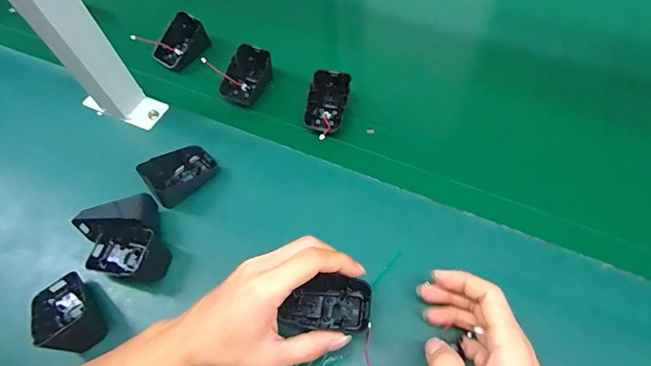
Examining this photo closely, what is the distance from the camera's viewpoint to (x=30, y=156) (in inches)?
19.37

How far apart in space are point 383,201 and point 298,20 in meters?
0.450

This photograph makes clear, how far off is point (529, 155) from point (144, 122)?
521mm

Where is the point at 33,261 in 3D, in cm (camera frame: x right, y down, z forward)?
(-28.4, 7.7, 41.5)

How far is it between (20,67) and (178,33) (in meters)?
0.206

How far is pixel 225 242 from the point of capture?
16.67 inches

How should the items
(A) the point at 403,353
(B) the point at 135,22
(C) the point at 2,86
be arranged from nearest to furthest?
(A) the point at 403,353, (C) the point at 2,86, (B) the point at 135,22

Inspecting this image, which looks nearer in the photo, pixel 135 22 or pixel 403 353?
pixel 403 353

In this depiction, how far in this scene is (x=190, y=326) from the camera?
29.2 cm

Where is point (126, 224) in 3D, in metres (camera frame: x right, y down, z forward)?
(-0.184, 0.039, 0.393)

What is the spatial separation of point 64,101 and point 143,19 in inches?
9.34

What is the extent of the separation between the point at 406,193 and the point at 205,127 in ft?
0.806

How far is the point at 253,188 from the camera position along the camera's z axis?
454 millimetres

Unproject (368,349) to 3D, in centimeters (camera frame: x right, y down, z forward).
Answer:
(3.8, 14.4, 34.2)

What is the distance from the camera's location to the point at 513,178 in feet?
1.941

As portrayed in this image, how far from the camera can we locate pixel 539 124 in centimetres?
57.8

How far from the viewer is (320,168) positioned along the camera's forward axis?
0.454 metres

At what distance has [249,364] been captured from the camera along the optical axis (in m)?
0.281

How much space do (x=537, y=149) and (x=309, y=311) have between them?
0.438m

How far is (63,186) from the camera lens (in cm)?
46.7

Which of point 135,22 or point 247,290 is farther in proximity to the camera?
point 135,22

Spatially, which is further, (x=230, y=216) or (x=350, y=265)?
(x=230, y=216)

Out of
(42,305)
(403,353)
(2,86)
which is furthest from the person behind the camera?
(2,86)
